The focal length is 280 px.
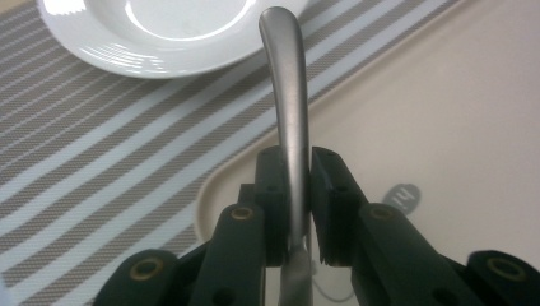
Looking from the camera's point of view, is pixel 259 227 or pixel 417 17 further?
pixel 417 17

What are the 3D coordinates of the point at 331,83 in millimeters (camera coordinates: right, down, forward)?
(46, -52, 206)

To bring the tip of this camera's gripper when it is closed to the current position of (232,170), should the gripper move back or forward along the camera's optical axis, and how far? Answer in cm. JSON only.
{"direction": "forward", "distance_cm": 6.8}

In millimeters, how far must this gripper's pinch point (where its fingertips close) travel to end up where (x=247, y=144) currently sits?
84

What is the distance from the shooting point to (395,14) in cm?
22.6

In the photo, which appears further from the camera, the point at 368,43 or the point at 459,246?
the point at 368,43

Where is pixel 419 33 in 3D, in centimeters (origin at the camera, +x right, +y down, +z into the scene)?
(11.4, -9.1, 20.9)

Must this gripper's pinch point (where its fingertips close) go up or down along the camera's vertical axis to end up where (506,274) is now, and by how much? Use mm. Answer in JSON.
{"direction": "down", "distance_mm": 16}

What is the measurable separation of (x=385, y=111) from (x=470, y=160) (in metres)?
0.064

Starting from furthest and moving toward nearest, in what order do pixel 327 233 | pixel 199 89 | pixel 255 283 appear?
1. pixel 199 89
2. pixel 327 233
3. pixel 255 283

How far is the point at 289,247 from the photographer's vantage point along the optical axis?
0.282ft

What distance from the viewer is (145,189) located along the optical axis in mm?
184

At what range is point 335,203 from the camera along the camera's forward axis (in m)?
0.074

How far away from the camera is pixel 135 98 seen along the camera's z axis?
20.6cm

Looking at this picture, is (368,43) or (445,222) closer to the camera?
(445,222)

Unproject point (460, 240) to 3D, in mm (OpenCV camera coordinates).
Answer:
(118, 54, 170)

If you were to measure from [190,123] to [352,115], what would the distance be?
11.5 centimetres

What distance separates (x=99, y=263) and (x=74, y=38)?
150mm

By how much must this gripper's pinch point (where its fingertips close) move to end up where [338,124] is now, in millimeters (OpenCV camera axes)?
(38, -28, 80)

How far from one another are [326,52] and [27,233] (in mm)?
242

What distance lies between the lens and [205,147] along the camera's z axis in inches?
7.58

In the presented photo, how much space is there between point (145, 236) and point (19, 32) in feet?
0.683

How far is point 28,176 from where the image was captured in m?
0.189

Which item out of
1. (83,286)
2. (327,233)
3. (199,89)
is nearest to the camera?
(327,233)

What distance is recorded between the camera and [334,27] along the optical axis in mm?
223

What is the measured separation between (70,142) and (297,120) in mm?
182

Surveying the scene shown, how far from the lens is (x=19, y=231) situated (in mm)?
177
